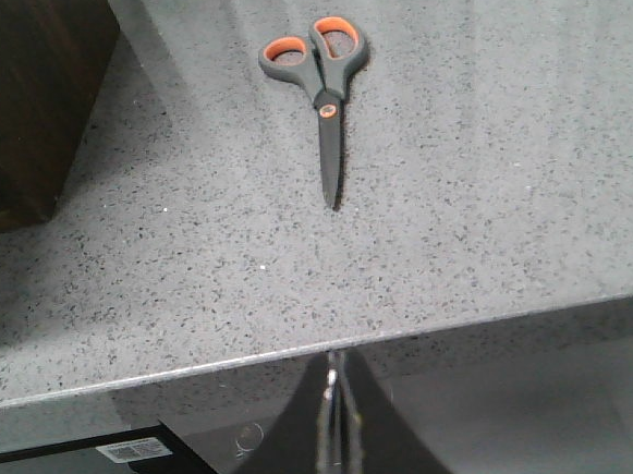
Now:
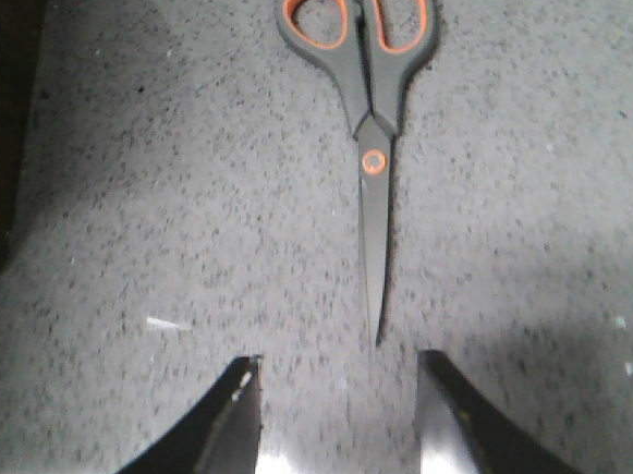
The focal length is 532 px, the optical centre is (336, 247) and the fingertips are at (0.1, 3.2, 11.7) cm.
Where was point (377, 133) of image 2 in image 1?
[330, 97]
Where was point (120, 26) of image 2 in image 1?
[152, 87]
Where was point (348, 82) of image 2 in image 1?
[308, 76]
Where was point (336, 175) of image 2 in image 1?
[303, 129]
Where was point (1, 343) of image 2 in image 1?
[41, 262]
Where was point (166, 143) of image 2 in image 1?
[180, 135]
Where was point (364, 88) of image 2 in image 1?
[319, 78]
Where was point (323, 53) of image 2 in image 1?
[291, 68]
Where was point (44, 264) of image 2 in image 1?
[81, 212]
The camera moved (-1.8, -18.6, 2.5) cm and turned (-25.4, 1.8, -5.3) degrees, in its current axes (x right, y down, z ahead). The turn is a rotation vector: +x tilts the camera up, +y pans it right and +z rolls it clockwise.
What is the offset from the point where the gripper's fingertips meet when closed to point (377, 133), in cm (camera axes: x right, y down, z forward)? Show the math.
Match in image 1: (330, 97)
Lens distortion: small
Corrected for the turn = (330, 97) rotated by (25.4, -1.8, 5.3) degrees = (340, -218)
Disparity in y = -218 - 133 = -351 px
Pixels from centre = -218 - 247 = -465 px
Depth = (focal length * move down - pixels from centre * move ahead) / disparity = (532 * (-18.6) - (-465) * 2.5) / (-351) = (-9895.2 - (-1162.5)) / (-351) = -8732.7 / (-351) = 24.9 cm
Right of the camera = (x - centre x) * depth / focal length = (377 - 336) * 24.9 / 532 = 1.9 cm
Down from the camera = (y - centre y) * depth / focal length = (133 - 247) * 24.9 / 532 = -5.3 cm
From the fingertips = (right, down, depth) - fingertips = (1.9, -5.3, 24.9) - (0.1, 3.2, 11.7) = (1.8, -8.5, 13.2) cm
If I closed now, would that point be between the fingertips? no
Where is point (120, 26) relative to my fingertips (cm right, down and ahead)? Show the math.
Match in image 1: (152, 87)
Lens distortion: small
Corrected for the turn = (152, 87) rotated by (25.4, -1.8, 5.3) degrees = (107, -265)
Disparity in y = -265 - 26 = -291 px
Pixels from centre = -265 - 247 = -512 px
Depth = (focal length * move down - pixels from centre * move ahead) / disparity = (532 * (-18.6) - (-512) * 2.5) / (-291) = (-9895.2 - (-1280)) / (-291) = -8615.2 / (-291) = 29.6 cm
Right of the camera ≈ -11.9 cm
Down from the camera ≈ -12.1 cm
From the fingertips = (right, down, depth) - fingertips = (-11.9, -12.1, 29.6) - (0.1, 3.2, 11.7) = (-12.0, -15.3, 17.9) cm
If I closed now, would that point be between the fingertips? no
